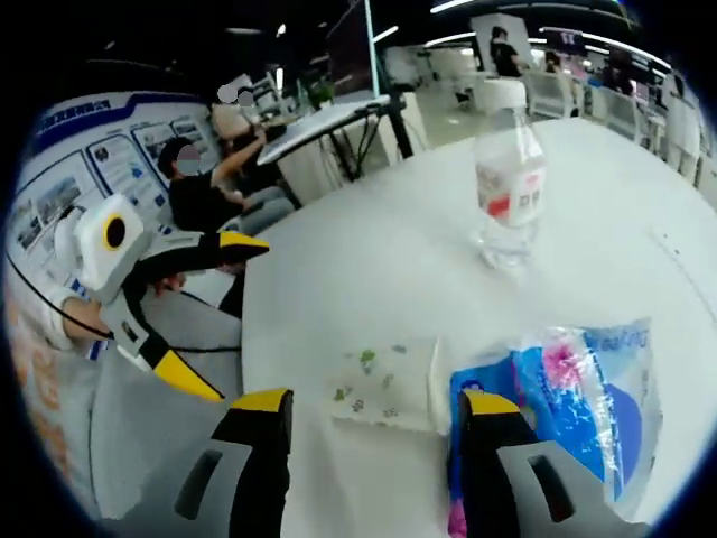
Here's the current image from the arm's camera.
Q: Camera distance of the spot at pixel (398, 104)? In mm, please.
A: 447 mm
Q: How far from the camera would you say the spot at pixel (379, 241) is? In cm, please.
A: 30.6 cm
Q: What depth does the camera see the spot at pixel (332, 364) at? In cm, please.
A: 21.1 cm
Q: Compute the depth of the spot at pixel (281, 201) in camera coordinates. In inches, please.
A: 48.2 in
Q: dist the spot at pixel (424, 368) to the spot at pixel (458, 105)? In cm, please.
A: 451.5 cm
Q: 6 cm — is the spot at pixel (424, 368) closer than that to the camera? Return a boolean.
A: false
